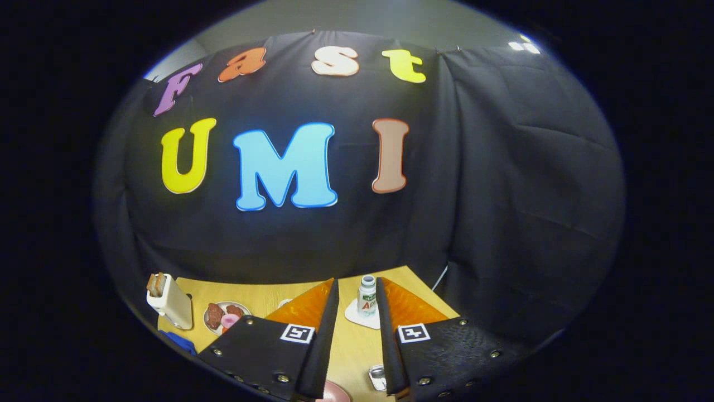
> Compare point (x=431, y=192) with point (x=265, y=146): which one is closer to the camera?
point (x=265, y=146)
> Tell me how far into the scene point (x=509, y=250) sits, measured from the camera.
about 52.3 centimeters
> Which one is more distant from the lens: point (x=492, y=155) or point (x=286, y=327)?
point (x=492, y=155)
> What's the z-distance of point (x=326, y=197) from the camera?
about 58.7 centimeters
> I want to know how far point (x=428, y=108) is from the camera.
about 65.2 centimeters
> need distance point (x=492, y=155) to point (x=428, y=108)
about 36.6 centimeters
